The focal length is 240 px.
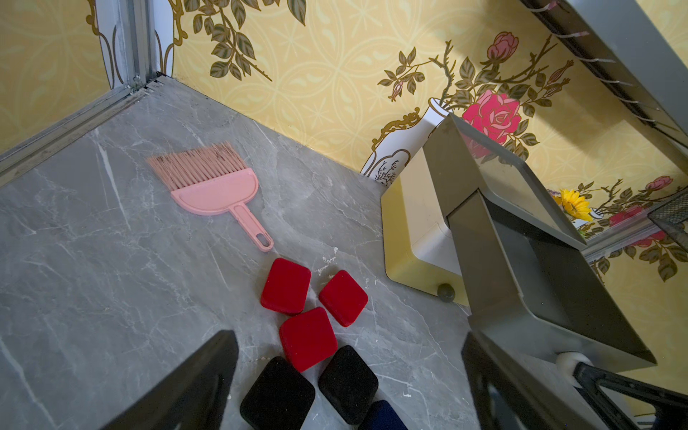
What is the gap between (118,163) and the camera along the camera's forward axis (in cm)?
31.2

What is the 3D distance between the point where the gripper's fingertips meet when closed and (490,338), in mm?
205

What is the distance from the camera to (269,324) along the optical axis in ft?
0.95

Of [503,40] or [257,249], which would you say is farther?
[503,40]

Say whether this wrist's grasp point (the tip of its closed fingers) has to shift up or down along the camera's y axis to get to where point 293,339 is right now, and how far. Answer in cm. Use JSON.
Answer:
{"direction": "down", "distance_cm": 8.9}

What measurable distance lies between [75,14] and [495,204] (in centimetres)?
58.6

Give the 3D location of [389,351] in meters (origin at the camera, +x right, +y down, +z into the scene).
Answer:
(0.061, 0.190, 0.340)

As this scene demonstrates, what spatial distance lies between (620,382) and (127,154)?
583 millimetres

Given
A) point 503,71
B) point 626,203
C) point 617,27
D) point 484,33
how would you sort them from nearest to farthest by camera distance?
point 617,27, point 484,33, point 503,71, point 626,203

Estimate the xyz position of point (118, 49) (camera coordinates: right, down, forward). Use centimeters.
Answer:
(-38.3, -25.0, 40.3)

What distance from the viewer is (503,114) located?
497 millimetres

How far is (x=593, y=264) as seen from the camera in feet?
2.38

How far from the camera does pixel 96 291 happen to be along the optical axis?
23.2 cm

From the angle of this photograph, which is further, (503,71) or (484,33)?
(503,71)

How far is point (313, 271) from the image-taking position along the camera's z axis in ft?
1.18

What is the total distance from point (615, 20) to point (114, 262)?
0.58 m

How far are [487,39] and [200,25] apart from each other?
49.3 centimetres

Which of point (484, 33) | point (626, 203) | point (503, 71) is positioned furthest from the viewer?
point (626, 203)

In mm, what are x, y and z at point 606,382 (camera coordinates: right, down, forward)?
(227, 143, 210)

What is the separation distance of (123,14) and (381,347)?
0.62 metres

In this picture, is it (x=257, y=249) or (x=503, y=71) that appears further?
(x=503, y=71)

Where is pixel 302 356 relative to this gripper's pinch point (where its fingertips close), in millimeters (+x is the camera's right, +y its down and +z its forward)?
(-49, 103, 170)

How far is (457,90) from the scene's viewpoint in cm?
46.8

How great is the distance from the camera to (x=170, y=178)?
1.068ft

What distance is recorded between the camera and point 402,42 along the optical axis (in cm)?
41.8

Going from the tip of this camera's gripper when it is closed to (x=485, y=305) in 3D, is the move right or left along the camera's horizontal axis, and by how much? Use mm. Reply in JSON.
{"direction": "right", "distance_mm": 135}

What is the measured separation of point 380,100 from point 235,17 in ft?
0.93
